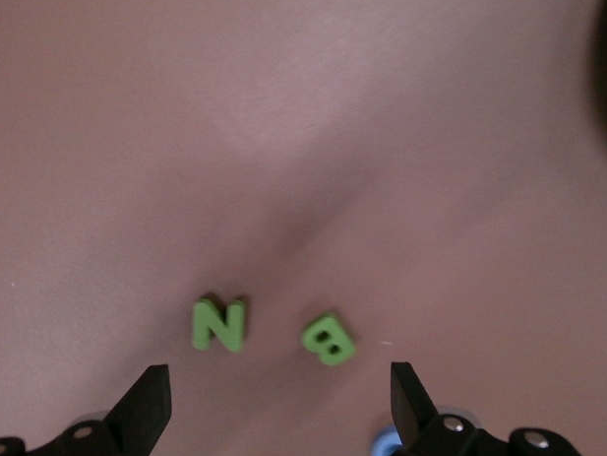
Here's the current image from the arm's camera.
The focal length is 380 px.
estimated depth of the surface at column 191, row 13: 20.2 centimeters.
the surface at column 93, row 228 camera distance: 22.3 centimeters.
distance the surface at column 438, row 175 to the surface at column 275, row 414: 18.7 centimeters.
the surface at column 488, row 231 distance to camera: 23.6 centimeters.
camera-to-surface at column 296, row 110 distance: 21.6 centimeters.
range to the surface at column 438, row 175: 22.7 centimeters.
